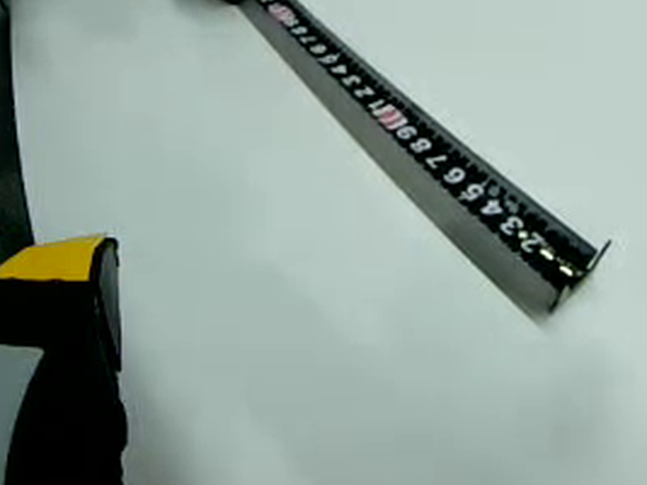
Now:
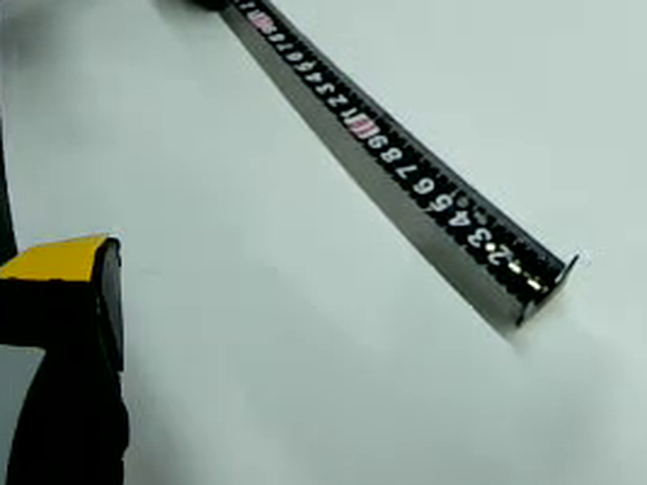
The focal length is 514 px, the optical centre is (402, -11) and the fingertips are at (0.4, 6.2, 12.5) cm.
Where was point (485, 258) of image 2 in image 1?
[518, 245]
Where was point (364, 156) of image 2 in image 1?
[394, 146]
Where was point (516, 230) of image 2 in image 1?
[548, 217]
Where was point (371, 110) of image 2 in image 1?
[399, 101]
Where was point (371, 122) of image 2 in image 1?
[399, 113]
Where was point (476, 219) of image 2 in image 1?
[507, 207]
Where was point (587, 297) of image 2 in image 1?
[615, 282]
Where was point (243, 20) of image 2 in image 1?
[264, 13]
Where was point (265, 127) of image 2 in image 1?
[284, 119]
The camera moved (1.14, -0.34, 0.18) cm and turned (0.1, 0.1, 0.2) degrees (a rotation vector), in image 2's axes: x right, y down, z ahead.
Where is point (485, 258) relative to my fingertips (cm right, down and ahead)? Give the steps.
Match in image 1: (518, 245)
Lens distortion: too large to triangulate
Depth by eye: about 15.5 cm
Right of the camera: about 2.8 cm
Down from the camera: about 9.1 cm
Offset = (right, down, depth) - fingertips = (2.8, 9.1, 15.5) - (0.4, 6.2, 12.5) = (2.4, 2.9, 3.0) cm
Between the fingers? no
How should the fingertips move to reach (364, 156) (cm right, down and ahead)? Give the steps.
Match in image 1: (394, 146)
Lens distortion: small
Without the rotation = (394, 146) rotated by (-0.1, -0.1, -0.2) degrees = (394, 147)
Disparity in x = 394 - 364 = 30 px
Pixels from centre = 394 - 402 = -8 px
Depth = (focal length * move right - pixels from centre * move ahead) / disparity = (514 * 1.14 - (-8) * 0.18) / 30 = (585.96 - (-1.44)) / 30 = 587.4 / 30 = 19.6 cm
Right of the camera: about -1.5 cm
Down from the camera: about 6.6 cm
Offset = (right, down, depth) - fingertips = (-1.5, 6.6, 19.6) - (0.4, 6.2, 12.5) = (-1.9, 0.4, 7.1) cm
Between the fingers? no
